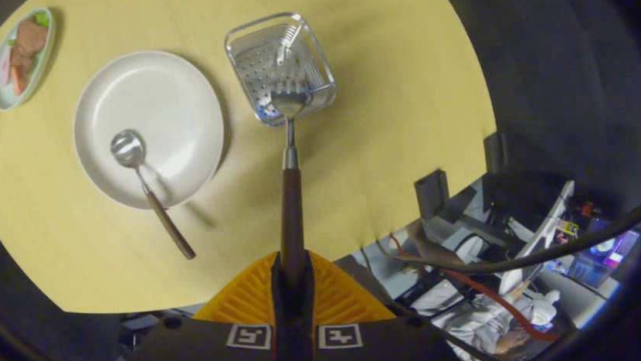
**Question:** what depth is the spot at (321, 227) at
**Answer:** It's roughly 0.358 m from the lens.

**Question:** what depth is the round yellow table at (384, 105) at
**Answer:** It's roughly 0.333 m from the lens.

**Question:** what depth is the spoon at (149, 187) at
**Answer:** It's roughly 0.261 m from the lens.

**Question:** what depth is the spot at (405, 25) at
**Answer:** It's roughly 0.309 m from the lens.

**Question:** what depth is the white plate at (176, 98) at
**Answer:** It's roughly 0.251 m from the lens.

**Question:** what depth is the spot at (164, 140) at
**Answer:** It's roughly 0.262 m from the lens.

